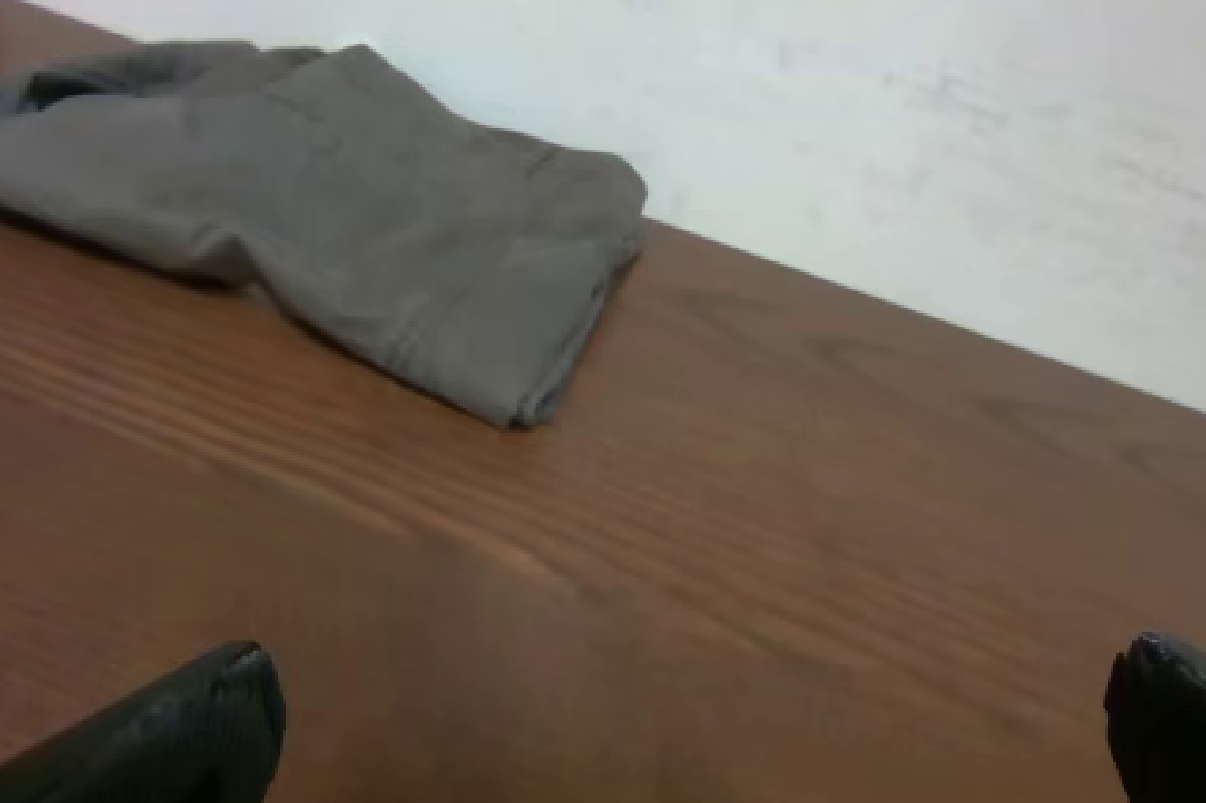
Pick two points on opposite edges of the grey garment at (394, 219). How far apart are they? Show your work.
Physical size ≈ 30.7 cm
Edges: (46, 68), (600, 309)
Size in pixels = √((600 − 46)² + (309 − 68)²) = 604 px
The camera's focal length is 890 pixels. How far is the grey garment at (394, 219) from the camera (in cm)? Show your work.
Depth = focal length × physical size ÷ size in pixels = 890 × 30.7 ÷ 604 = 45.2 cm
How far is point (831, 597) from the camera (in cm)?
35.7
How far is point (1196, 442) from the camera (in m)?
0.588
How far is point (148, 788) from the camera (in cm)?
7.3
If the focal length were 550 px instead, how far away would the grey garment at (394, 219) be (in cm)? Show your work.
Depth = focal length × physical size ÷ size in pixels = 550 × 30.7 ÷ 604 = 28.0 cm
